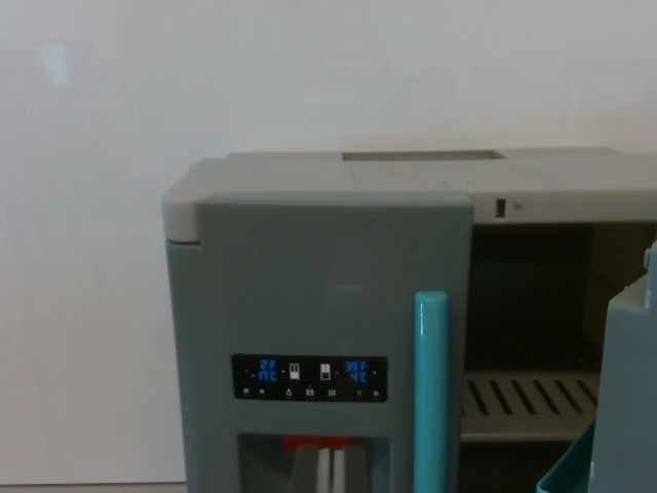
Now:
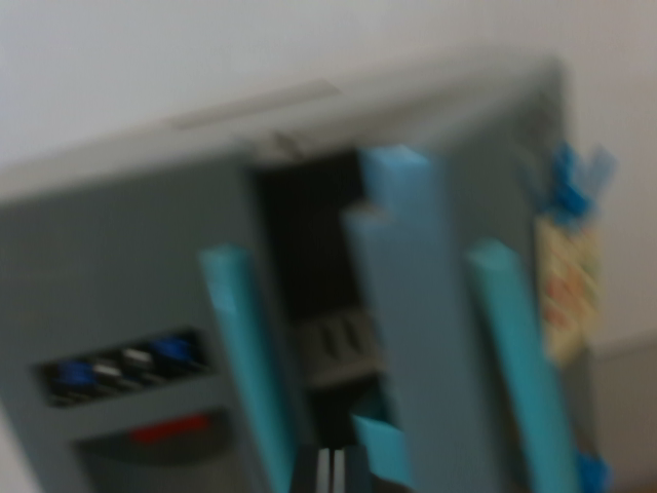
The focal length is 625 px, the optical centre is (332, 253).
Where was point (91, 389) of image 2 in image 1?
[275, 390]
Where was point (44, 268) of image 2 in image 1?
[275, 271]
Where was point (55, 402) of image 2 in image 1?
[240, 392]
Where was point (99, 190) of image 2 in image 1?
[346, 214]
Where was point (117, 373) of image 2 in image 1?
[301, 380]
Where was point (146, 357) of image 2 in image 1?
[332, 374]
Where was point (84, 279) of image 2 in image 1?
[306, 289]
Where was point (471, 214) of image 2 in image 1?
out of view
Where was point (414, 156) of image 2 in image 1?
out of view
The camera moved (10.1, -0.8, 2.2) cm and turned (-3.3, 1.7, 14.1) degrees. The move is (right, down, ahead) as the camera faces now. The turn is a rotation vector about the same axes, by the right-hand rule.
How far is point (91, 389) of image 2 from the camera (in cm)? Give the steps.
In image 1: (275, 390)
Lens distortion: small
Without the rotation = (275, 390) rotated by (3.3, -1.7, -14.1) degrees = (288, 365)
Parallax in x = 288 − 91 = 197 px
Pixels from centre = 288 − 332 = -44 px
Depth = (focal length × move right − pixels from centre × move ahead) ÷ parallax = (625 × 10.1 − (-44) × 2.2) ÷ 197 = (6312.5 − (-96.8)) ÷ 197 = 6409.3 ÷ 197 = 32.5 cm
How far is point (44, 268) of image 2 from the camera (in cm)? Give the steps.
In image 1: (275, 271)
Lens distortion: small
Without the rotation = (275, 271) rotated by (3.3, -1.7, -14.1) degrees = (258, 251)
Parallax in x = 258 − 44 = 214 px
Pixels from centre = 258 − 332 = -74 px
Depth = (focal length × move right − pixels from centre × move ahead) ÷ parallax = (625 × 10.1 − (-74) × 2.2) ÷ 214 = (6312.5 − (-162.8)) ÷ 214 = 6475.3 ÷ 214 = 30.3 cm
